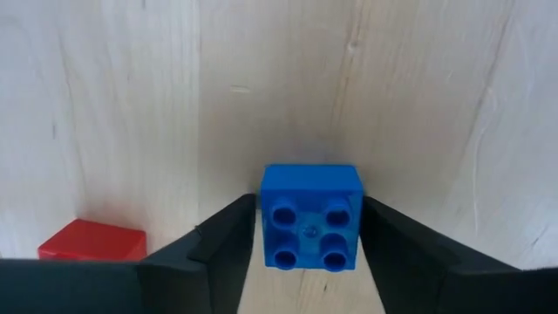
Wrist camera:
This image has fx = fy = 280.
Question: If the red block seen at (91,240)'s image x-coordinate (increasing rightward) were mistakenly reported using the square blue block seen at (309,219)'s, would the value be too small or too large?
a. too large
b. too small
Answer: a

Question: Would the claim 'the square blue block seen at (309,219) sits to the left of the red block seen at (91,240) from the camera's view' be accurate?
a. yes
b. no
Answer: b

